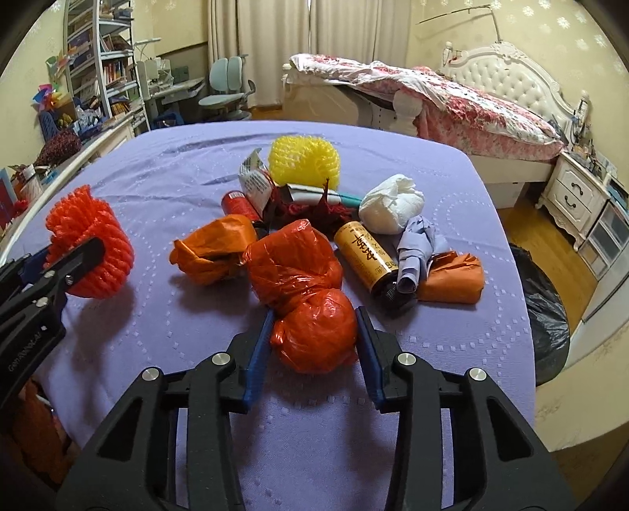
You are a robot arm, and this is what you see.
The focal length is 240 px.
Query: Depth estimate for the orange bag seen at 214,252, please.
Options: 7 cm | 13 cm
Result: 13 cm
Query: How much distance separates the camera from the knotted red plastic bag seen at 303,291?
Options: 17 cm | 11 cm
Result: 11 cm
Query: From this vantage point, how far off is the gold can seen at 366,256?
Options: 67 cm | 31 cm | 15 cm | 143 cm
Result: 15 cm
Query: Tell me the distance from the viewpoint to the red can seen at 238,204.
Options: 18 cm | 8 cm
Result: 18 cm
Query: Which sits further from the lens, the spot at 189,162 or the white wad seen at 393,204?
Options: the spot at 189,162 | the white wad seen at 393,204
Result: the spot at 189,162
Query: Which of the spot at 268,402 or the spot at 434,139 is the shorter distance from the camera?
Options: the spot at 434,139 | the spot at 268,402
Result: the spot at 268,402
